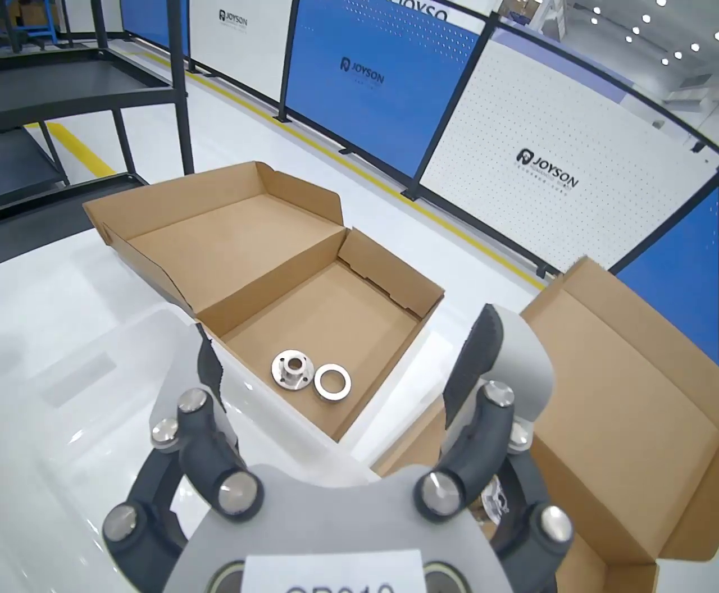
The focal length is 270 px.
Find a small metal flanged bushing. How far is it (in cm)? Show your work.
Location: (293, 371)
Opposite edges: (283, 351), (301, 388)
Size in the image = √((301 - 283)² + (388 - 351)²) = 41 px
Real size ≈ 5.3 cm
Distance = focal length · real size / size in the image = 270 · 5.3 / 41 = 34.9 cm
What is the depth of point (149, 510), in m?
0.063
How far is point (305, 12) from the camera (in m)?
1.200
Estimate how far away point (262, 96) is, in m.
1.551
